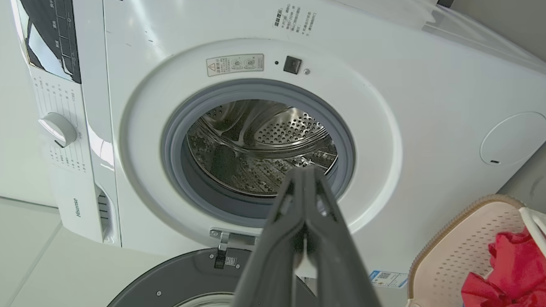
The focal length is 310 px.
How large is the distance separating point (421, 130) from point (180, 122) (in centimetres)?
38.8

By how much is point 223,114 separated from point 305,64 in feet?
1.72

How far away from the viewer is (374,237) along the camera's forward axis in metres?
0.65

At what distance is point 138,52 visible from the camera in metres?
0.42

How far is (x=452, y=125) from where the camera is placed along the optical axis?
463 millimetres

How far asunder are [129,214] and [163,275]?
139 millimetres

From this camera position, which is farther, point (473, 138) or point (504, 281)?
point (473, 138)

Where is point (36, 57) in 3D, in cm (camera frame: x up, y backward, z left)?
(13.7, -45.8, 33.6)

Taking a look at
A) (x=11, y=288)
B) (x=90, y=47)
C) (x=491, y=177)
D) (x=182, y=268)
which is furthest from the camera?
(x=11, y=288)

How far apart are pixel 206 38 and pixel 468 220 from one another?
49.6 cm

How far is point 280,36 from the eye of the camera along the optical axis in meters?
0.39

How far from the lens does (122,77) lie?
44.8cm

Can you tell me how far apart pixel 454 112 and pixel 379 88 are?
13.2 cm

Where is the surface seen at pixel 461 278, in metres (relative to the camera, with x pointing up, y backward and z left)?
(-0.251, -0.574, -0.378)

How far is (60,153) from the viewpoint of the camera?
22.12 inches

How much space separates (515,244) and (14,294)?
151.7 centimetres

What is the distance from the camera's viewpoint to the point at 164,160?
56.4 cm

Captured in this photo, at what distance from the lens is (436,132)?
0.47 meters

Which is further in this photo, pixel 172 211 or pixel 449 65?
pixel 172 211

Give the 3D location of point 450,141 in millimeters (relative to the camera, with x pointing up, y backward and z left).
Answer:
(20, -484, -295)

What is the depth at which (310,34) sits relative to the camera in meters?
0.39

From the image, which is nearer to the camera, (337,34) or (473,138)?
(337,34)

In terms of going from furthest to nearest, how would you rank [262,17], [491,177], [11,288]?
[11,288]
[491,177]
[262,17]
